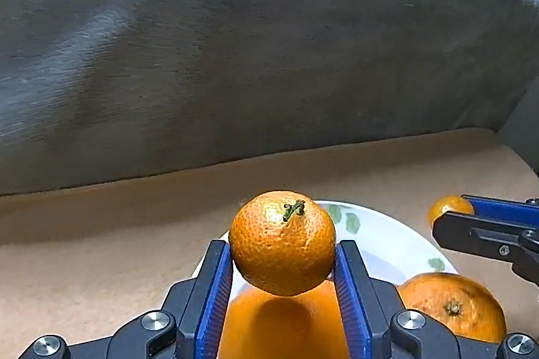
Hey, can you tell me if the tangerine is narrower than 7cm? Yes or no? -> yes
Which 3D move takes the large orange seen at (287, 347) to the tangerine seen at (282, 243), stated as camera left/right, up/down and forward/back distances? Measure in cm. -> 0.2 to the left; 5.1 up; 2.6 back
